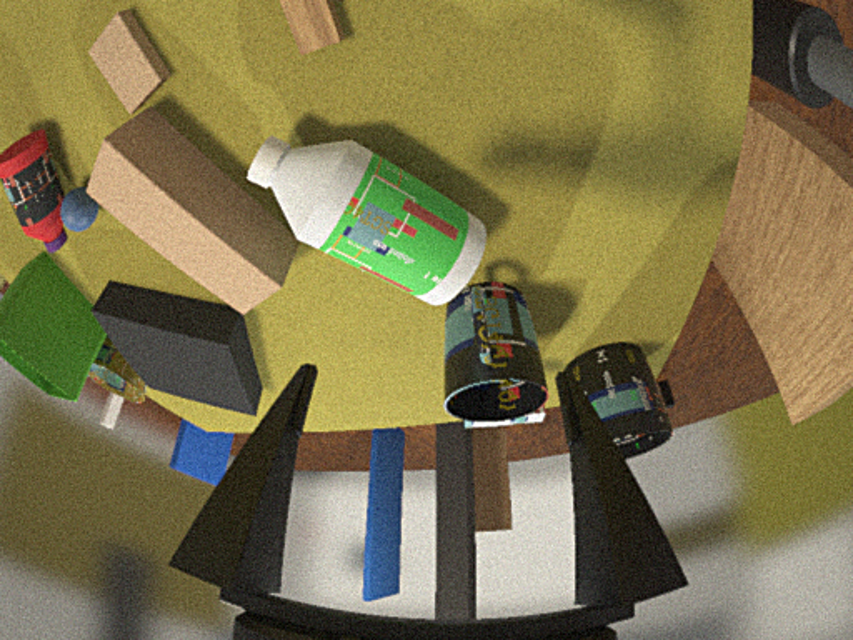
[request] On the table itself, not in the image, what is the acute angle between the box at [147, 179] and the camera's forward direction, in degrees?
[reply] 34
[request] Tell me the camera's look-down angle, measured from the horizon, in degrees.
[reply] 38
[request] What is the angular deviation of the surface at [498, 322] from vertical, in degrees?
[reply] 2
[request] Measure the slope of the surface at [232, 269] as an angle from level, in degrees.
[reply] 0
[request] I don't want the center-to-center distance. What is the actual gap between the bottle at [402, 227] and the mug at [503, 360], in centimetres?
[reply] 3.0
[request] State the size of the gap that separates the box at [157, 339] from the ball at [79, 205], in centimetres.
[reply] 11.0
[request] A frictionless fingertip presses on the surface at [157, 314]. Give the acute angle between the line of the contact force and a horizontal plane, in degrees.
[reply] 0
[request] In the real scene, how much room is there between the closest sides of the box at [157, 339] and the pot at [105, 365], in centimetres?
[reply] 2.7
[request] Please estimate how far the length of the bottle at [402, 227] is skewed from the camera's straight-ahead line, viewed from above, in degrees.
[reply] 54
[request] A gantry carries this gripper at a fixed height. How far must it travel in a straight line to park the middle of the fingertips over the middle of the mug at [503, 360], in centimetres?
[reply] 16.2
